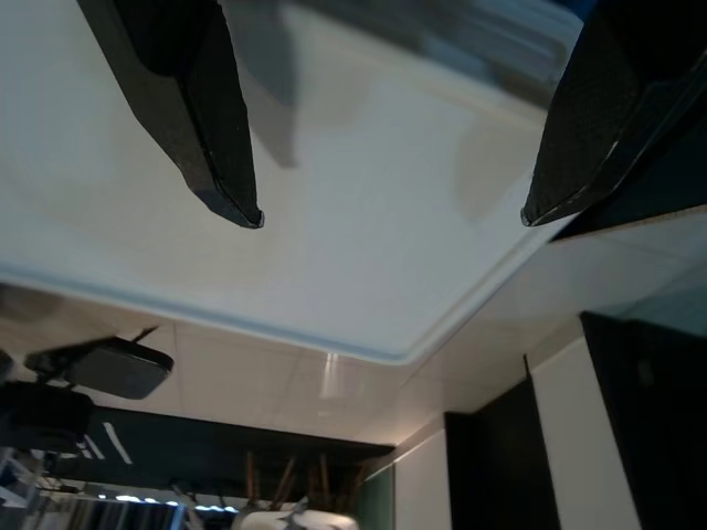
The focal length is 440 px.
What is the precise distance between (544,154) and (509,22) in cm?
8.5

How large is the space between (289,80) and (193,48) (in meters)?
0.096

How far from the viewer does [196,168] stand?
7.8 centimetres

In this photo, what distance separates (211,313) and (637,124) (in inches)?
10.89

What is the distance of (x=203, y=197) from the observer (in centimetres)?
9.0

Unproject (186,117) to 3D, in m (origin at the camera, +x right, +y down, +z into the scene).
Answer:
(-0.026, -0.024, 0.068)

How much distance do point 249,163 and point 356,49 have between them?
0.076m

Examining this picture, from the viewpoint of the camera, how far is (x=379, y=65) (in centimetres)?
15.5

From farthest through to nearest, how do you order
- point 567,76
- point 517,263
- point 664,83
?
point 517,263 > point 567,76 > point 664,83

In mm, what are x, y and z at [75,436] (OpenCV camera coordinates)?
(-253, 149, 394)

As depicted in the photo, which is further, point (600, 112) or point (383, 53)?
point (383, 53)

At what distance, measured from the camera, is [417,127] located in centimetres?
17.3

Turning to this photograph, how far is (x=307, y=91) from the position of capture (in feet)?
0.521

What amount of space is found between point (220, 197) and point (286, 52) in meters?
0.084

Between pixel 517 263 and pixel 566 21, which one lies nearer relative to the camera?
pixel 566 21

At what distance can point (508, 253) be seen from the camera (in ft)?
0.788

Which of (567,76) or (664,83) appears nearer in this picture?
(664,83)

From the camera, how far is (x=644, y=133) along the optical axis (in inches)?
2.69

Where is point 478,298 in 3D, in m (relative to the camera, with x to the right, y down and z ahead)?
(0.079, 0.016, 0.277)

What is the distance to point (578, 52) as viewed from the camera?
0.078 metres

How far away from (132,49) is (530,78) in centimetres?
15.0

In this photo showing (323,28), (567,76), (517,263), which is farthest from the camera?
(517,263)

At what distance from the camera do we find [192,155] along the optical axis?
0.075 meters
